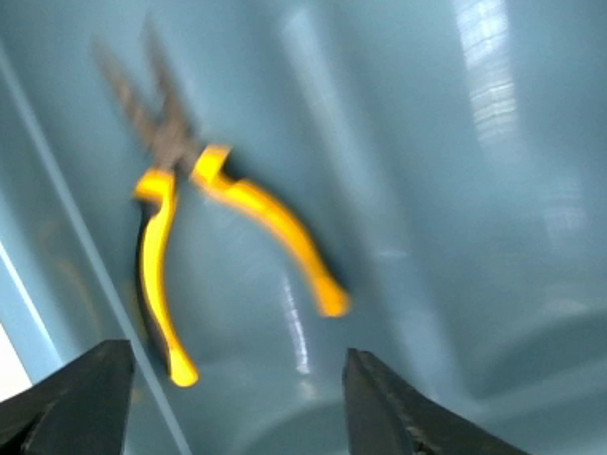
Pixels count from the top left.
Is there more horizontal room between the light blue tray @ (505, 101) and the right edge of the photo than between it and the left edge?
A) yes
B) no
B) no
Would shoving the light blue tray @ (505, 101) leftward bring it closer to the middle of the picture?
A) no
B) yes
B) yes
